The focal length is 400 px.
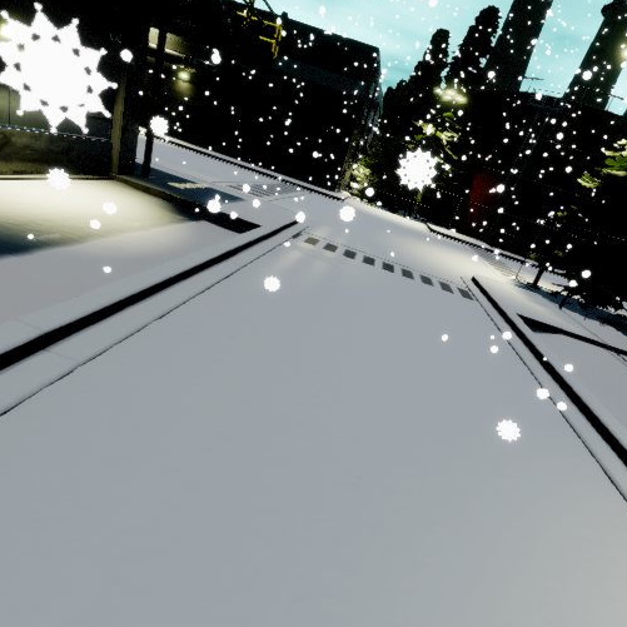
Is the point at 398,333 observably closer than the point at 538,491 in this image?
No

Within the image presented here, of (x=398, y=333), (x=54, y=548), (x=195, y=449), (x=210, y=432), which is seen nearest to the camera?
(x=54, y=548)

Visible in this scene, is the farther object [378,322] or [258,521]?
[378,322]

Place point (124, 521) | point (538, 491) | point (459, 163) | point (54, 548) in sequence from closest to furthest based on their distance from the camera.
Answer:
1. point (54, 548)
2. point (124, 521)
3. point (538, 491)
4. point (459, 163)

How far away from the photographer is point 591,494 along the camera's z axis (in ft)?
15.5

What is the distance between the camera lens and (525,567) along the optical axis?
338cm

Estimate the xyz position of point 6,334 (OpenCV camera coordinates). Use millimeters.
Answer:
(-2881, 210, 3827)

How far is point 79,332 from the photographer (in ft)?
15.2

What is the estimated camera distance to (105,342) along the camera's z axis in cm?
462

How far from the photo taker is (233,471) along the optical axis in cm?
346

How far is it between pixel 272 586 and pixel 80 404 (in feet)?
7.78

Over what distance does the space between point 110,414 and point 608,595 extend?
4.75m

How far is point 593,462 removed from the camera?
5488 millimetres

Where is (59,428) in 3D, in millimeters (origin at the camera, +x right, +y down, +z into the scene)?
(-2121, 970, 3346)

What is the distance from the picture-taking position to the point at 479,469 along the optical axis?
14.9ft

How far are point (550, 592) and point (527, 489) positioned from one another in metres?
1.36

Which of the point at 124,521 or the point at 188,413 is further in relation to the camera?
the point at 188,413

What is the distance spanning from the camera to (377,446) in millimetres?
4381

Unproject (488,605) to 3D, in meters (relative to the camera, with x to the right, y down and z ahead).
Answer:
(1.35, 2.25, 2.93)

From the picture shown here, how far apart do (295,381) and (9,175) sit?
899cm

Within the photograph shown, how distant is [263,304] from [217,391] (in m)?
2.99

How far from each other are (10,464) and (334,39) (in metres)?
36.7

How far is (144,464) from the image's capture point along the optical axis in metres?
3.28
